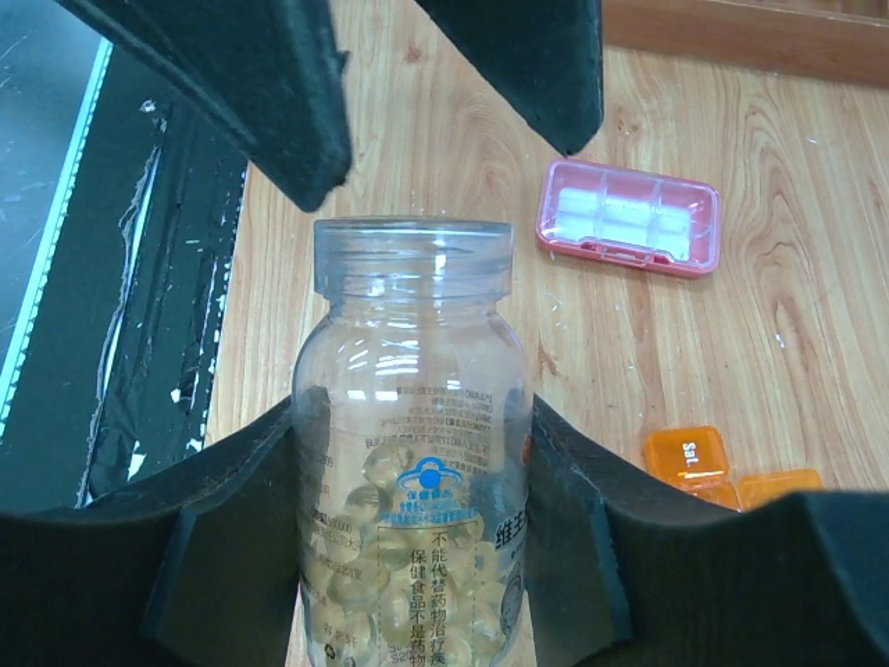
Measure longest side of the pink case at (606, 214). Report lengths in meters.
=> Roughly 0.115 m
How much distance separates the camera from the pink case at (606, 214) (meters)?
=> Roughly 0.357 m
